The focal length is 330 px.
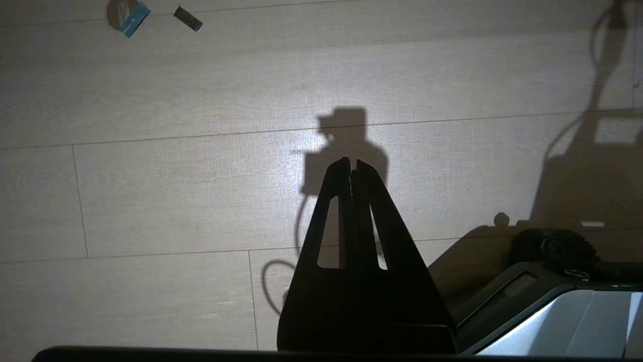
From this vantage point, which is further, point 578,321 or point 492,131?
point 492,131

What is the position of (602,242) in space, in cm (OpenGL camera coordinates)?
(47.2, -10.0, -54.4)

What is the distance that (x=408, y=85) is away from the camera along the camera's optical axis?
20.66 inches

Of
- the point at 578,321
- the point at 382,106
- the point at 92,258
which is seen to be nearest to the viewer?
the point at 578,321

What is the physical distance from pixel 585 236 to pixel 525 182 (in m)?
0.140

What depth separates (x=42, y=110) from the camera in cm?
54.8

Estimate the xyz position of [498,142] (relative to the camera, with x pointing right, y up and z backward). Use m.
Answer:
(0.288, 0.066, -0.531)

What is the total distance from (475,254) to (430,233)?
0.281ft

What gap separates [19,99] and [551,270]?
32.10 inches

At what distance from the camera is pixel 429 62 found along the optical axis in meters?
0.520

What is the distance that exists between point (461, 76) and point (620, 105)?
0.850 feet

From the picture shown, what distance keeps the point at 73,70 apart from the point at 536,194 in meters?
0.795

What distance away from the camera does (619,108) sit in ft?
1.711

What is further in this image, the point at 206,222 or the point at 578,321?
the point at 206,222

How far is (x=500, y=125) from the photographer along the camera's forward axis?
0.528 metres

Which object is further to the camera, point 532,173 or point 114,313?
point 114,313

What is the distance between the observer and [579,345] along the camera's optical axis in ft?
1.007

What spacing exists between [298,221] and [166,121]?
0.274 meters

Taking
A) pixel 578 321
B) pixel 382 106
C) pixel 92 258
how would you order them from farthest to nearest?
1. pixel 92 258
2. pixel 382 106
3. pixel 578 321

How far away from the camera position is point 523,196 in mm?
539

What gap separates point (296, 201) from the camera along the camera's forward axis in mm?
547

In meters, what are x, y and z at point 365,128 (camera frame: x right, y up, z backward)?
(0.073, 0.088, -0.534)

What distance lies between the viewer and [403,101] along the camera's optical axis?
20.78 inches
